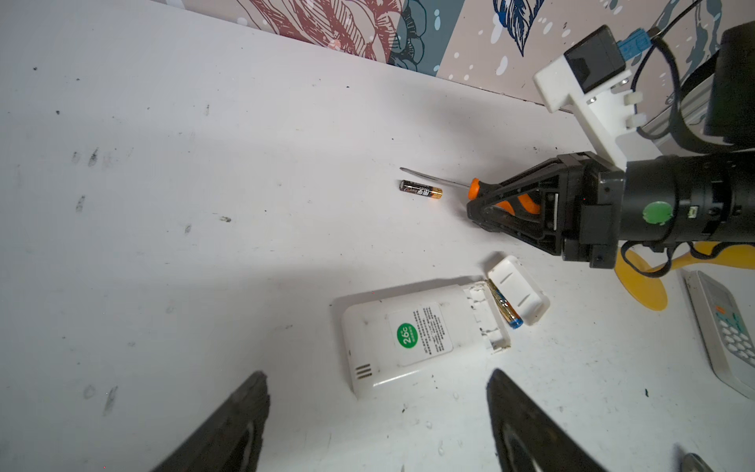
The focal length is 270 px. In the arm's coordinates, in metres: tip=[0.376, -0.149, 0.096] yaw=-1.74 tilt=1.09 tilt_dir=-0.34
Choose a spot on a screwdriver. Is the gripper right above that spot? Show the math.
Screwdriver: at (531, 207)
Where the gripper would land: (330, 400)
Error right in the image ≈ 0.149 m
Error up in the image ≈ 0.131 m
Image right, in the arm's axes = (cos(yaw), sin(yaw)) = (cos(-1.74), sin(-1.74)) = (-0.168, -0.986)
Image up, in the arm's axes = (-sin(yaw), cos(yaw)) = (0.986, -0.168)
Move = error right × image right + error up × image up = 0.149 × (-0.168, -0.986) + 0.131 × (0.986, -0.168) = (0.104, -0.169) m
New position = tip + move = (0.376, -0.149) + (0.104, -0.169) = (0.480, -0.318) m
Length of the move = √(0.104² + (-0.169)²) = 0.198 m
Lined up (within 0.02 m)? 0.198 ≥ 0.02, so no
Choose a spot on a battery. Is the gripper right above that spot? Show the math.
Battery: at (413, 187)
Where the gripper would land: (330, 400)
Error right in the image ≈ 0.065 m
Error up in the image ≈ 0.171 m
Image right, in the arm's axes = (cos(yaw), sin(yaw)) = (cos(-1.74), sin(-1.74)) = (-0.168, -0.986)
Image up, in the arm's axes = (-sin(yaw), cos(yaw)) = (0.986, -0.168)
Move = error right × image right + error up × image up = 0.065 × (-0.168, -0.986) + 0.171 × (0.986, -0.168) = (0.158, -0.093) m
New position = tip + move = (0.376, -0.149) + (0.158, -0.093) = (0.534, -0.242) m
Length of the move = √(0.158² + (-0.093)²) = 0.183 m
Lined up (within 0.02 m)? 0.183 ≥ 0.02, so no
